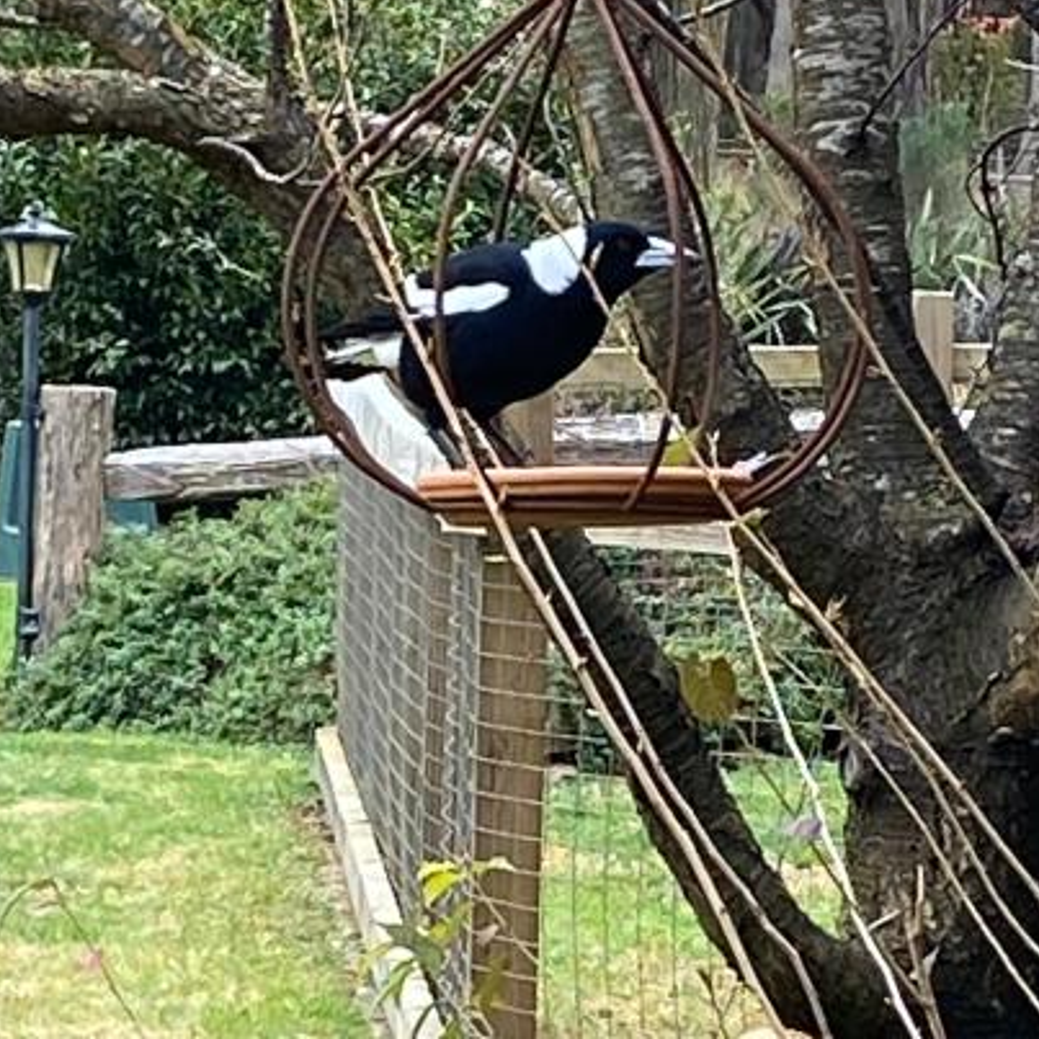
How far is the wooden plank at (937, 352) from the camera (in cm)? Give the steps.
Edges: (948, 291), (948, 398)
Physical size ~ 28.8 cm
Size in pixels = 398 - 291 = 107 px
Focal length ~ 2760 px
Depth = focal length * physical size / size in pixels = 2760 * 28.8 / 107 = 742.9 cm
